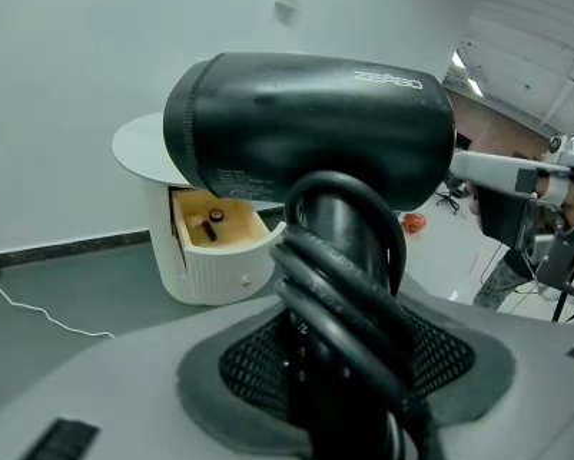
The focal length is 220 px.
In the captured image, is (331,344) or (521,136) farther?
(521,136)

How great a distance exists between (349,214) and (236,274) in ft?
1.579

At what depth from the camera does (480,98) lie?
9.520 ft

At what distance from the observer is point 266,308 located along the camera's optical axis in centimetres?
9.6

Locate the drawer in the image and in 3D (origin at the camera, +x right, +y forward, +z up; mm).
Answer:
(218,224), at (-237, 761, 16)

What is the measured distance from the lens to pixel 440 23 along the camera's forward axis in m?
0.972

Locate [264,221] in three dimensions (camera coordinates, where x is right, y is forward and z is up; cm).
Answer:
(-16.7, 160.2, 6.1)

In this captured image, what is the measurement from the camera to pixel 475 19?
1108mm

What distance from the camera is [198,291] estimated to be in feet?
1.874

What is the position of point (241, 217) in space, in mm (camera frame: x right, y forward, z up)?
(-161, 776, 43)

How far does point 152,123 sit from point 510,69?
183.35 inches

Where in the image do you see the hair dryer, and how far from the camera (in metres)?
[308, 132], 0.090 metres

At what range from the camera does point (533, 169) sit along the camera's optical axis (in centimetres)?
8.4

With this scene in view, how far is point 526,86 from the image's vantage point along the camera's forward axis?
168.8 cm

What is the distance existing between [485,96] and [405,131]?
5.656 meters

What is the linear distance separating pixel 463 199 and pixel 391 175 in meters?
4.119

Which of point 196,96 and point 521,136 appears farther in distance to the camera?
point 521,136

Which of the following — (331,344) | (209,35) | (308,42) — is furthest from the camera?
(308,42)

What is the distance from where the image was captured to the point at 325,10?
28.91 inches
